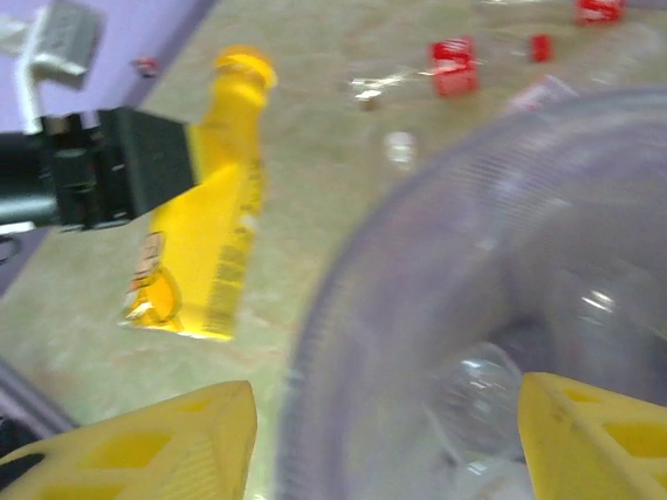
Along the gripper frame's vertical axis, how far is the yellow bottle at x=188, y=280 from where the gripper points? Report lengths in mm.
You'd move 72mm down.
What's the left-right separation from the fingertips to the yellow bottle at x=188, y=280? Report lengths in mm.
113mm left, approximately.
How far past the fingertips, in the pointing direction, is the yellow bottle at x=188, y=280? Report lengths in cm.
15.8cm along the approach axis.
